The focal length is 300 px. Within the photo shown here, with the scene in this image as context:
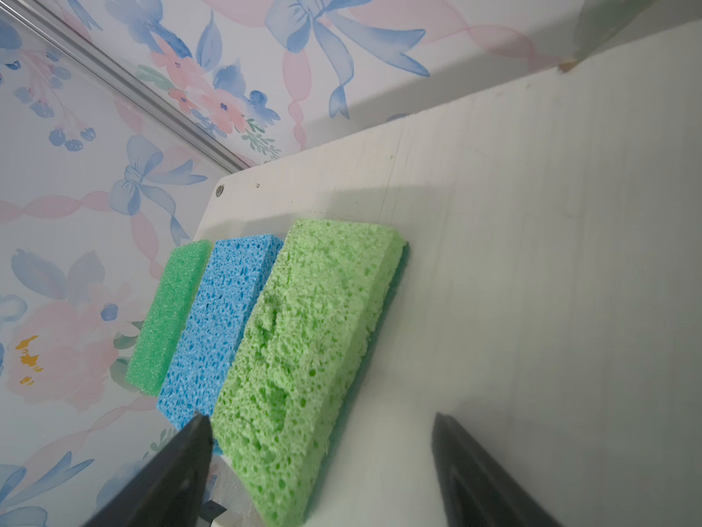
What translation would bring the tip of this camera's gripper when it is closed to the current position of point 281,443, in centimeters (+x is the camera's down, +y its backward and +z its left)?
(1.8, -2.4, 1.7)

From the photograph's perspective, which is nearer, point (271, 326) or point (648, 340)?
point (648, 340)

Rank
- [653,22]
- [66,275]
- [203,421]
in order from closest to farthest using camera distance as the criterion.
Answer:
1. [203,421]
2. [653,22]
3. [66,275]

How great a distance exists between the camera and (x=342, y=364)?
11.8cm

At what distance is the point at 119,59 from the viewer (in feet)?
1.500

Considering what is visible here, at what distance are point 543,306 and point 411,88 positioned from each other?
1.077 feet

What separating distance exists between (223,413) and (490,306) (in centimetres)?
13.0

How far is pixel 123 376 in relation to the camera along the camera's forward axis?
0.527 meters

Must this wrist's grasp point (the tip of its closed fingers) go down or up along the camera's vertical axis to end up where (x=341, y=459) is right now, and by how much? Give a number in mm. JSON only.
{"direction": "down", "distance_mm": 24}

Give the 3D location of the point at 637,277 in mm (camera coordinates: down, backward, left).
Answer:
(4, -91, -79)

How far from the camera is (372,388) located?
124 millimetres

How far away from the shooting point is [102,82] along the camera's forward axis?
47.2 centimetres

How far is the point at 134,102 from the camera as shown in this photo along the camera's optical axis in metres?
0.503

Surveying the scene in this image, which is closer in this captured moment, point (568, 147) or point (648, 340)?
point (648, 340)

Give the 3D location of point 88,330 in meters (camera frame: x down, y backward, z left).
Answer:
(0.113, -0.483, 0.471)

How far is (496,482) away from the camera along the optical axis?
0.072 meters

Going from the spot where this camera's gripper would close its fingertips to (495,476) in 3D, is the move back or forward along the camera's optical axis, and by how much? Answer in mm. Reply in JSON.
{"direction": "back", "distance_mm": 20}

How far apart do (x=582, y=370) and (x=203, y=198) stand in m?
0.687

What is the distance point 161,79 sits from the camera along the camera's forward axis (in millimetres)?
475

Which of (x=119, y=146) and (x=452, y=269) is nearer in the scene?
(x=452, y=269)

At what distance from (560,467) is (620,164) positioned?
88 mm

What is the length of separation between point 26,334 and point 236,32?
1.754 ft

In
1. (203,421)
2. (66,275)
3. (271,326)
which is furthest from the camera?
(66,275)

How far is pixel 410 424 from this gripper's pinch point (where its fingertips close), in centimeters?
3.6

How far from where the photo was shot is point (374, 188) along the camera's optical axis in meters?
0.167

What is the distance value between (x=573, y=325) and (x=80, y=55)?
2.287ft

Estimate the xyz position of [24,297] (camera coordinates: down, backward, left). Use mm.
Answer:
(51, -417, 519)
